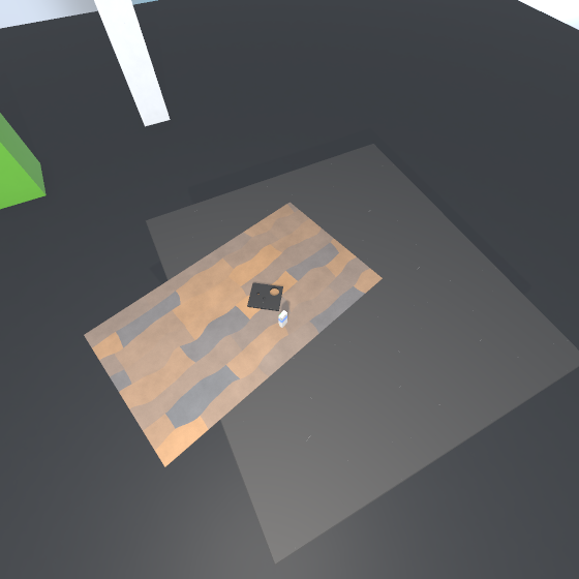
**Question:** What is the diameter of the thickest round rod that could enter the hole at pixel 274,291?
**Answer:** 2.6 cm

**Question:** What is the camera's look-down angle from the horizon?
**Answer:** 60 degrees

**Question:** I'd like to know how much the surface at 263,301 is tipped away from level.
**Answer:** 0 degrees

